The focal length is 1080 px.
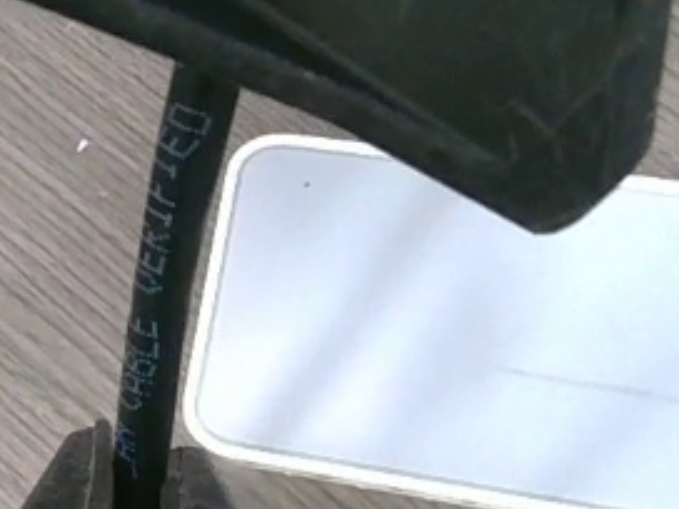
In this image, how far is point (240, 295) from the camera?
8.77 inches

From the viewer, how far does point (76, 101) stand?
26.0cm

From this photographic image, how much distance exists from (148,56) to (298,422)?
10.2 cm

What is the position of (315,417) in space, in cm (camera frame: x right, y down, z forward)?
(-0.5, 3.3, 21.6)

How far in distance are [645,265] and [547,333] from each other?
2.3cm

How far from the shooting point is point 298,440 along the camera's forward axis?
21.5cm

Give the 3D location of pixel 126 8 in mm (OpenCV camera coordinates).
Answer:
(-14, -16, 71)

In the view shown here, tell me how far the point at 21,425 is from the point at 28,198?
2.16 inches

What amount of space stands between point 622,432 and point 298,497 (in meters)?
0.07

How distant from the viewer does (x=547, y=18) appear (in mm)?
88

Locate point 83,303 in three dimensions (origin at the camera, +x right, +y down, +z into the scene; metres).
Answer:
(-0.060, 0.011, 0.246)

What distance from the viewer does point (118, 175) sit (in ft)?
0.83

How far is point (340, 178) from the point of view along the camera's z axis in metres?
0.23

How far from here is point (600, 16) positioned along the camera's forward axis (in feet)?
0.29

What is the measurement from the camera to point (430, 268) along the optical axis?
224 mm

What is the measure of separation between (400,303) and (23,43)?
117mm

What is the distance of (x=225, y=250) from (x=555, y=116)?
0.14m

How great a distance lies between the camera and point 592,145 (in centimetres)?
9.7
